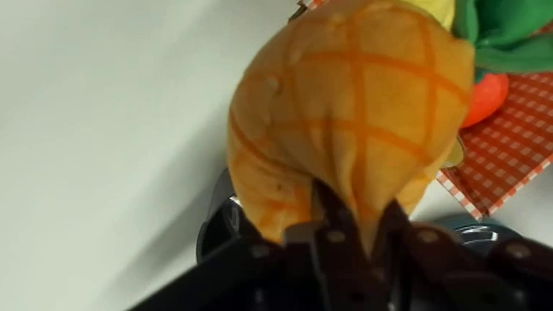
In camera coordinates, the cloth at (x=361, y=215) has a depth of 14.5 cm.
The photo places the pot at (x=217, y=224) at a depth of 35.4 cm.
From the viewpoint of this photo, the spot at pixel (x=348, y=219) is 13.9 cm away.
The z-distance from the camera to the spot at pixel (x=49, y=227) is 42.4 cm.
